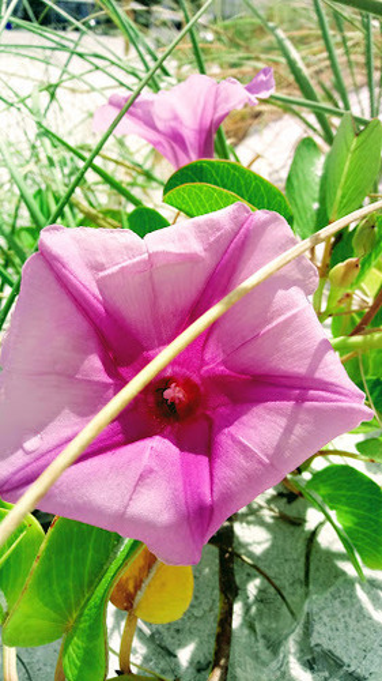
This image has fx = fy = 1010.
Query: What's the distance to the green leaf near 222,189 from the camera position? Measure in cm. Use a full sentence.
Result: Measured from the camera, the green leaf near 222,189 is 23.4cm away.
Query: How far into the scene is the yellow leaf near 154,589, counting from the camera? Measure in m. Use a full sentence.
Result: The estimated depth of the yellow leaf near 154,589 from the camera is 0.234m.
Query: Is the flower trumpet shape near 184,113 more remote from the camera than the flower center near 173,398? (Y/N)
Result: Y.
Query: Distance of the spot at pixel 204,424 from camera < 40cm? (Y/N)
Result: Y.
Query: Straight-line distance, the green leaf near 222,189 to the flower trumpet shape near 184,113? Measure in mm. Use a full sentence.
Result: The real-world distance between the green leaf near 222,189 and the flower trumpet shape near 184,113 is approximately 62mm.
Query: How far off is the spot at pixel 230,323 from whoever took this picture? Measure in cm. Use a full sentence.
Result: Measured from the camera, the spot at pixel 230,323 is 20.7cm away.
